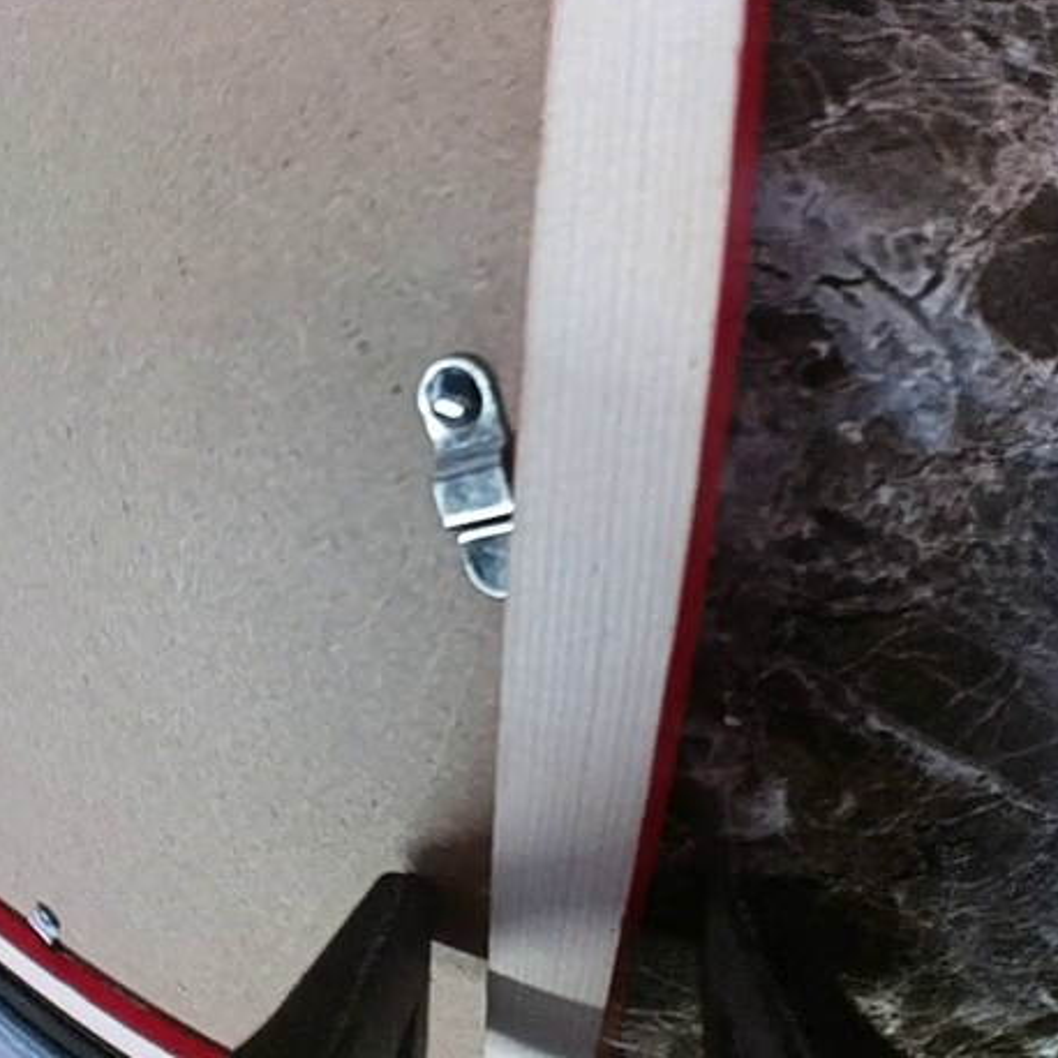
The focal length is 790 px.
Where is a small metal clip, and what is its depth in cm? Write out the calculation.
Pixel: (458, 398)
Edges: (453, 356), (493, 597)
Size in the image = √((493 - 453)² + (597 - 356)²) = 244 px
Real size ≈ 2.6 cm
Depth = focal length × real size / size in the image = 790 × 2.6 / 244 = 8.4 cm
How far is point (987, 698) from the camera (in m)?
0.078
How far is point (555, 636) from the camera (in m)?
0.072
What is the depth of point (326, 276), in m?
0.081
